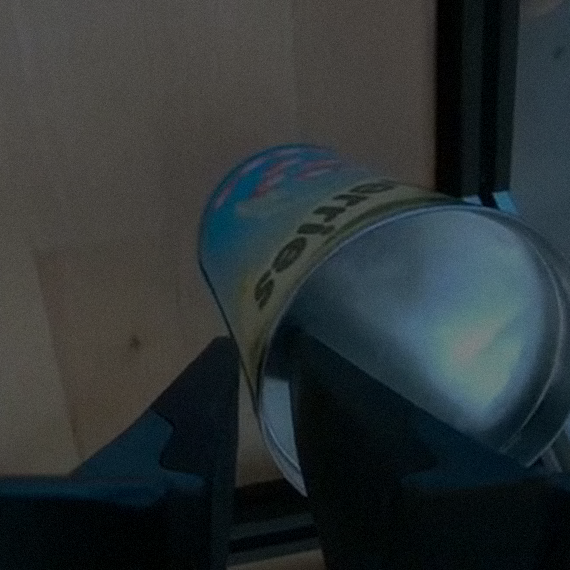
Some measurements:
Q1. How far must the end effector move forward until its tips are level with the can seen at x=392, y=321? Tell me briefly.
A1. About 0.7 cm along the axis.

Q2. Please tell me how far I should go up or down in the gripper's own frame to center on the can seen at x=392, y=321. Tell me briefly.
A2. Jog 0.5 cm up.

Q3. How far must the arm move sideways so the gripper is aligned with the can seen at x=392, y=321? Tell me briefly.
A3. About 2.8 cm to the right.

